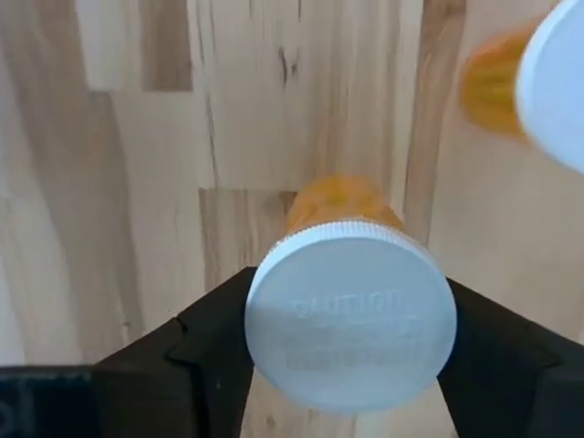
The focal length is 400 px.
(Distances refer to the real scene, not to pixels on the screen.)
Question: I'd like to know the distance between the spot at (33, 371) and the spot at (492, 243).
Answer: About 17.0 cm

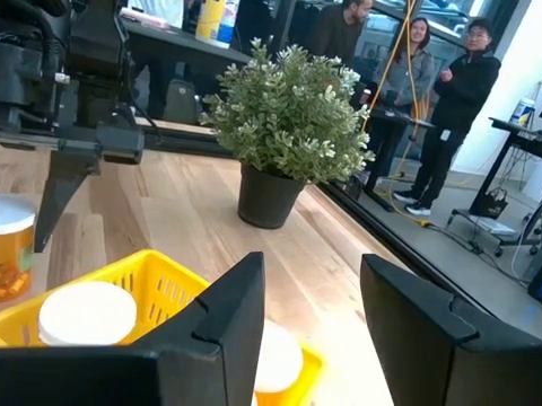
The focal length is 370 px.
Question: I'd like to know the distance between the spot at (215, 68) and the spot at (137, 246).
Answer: About 88.6 cm

